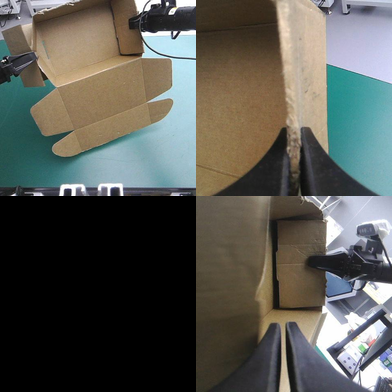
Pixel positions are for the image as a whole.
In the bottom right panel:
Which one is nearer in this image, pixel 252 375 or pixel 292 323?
pixel 252 375

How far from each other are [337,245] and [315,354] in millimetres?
5531

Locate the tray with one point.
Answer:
[205,277]

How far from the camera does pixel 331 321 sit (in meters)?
2.02

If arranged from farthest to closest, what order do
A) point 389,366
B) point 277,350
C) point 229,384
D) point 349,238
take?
point 349,238 > point 389,366 > point 277,350 > point 229,384

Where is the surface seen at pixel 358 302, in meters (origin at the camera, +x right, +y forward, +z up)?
(1.639, 5.361, -0.221)

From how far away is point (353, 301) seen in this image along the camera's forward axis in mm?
5393

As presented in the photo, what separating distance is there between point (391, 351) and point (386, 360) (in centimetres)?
10.0

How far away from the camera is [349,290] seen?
507.4 centimetres

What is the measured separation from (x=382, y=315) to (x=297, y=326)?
1283 millimetres

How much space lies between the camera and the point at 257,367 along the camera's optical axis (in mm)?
73

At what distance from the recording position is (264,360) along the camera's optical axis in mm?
78

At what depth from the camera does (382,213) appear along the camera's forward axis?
13.182ft

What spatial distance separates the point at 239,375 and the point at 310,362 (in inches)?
1.01

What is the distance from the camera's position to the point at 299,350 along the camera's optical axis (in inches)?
3.39

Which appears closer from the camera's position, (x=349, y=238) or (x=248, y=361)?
(x=248, y=361)

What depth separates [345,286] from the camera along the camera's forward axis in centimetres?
509.5

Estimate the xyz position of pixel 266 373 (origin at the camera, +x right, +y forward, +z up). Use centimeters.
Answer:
(-0.9, 6.9, -2.7)
